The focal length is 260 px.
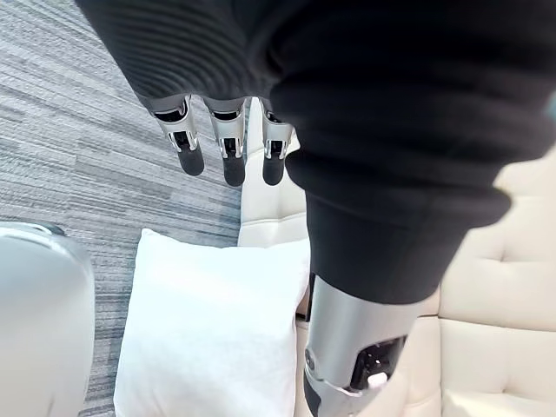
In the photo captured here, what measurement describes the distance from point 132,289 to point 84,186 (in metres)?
0.227

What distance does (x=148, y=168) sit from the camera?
600 millimetres

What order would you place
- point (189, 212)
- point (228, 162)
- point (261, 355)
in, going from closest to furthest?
point (228, 162) < point (261, 355) < point (189, 212)

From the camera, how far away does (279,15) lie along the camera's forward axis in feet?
0.158

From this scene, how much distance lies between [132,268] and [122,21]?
587mm

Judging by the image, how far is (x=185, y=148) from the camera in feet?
0.511

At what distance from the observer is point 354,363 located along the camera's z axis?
7.0cm

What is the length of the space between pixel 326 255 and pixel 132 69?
0.267 ft

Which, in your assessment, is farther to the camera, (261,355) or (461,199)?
(261,355)

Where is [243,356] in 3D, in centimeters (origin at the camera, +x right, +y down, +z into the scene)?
(-6.9, 23.2, 43.5)

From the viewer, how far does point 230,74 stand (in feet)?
0.242

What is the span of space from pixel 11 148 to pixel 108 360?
421 millimetres

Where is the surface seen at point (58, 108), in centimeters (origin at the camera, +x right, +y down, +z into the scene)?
(-43.3, -20.7, 50.1)

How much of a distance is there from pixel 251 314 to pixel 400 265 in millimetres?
425

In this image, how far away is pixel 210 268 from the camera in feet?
1.642

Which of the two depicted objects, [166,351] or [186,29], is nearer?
[186,29]

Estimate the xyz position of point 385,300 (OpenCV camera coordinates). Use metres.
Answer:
(0.023, 0.019, 0.061)

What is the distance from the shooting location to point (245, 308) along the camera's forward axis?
449mm

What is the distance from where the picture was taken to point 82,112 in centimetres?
52.4

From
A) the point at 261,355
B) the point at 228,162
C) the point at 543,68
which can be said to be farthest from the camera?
the point at 261,355

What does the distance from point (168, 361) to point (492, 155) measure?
591mm

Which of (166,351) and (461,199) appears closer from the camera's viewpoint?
(461,199)

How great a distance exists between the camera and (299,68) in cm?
5.3
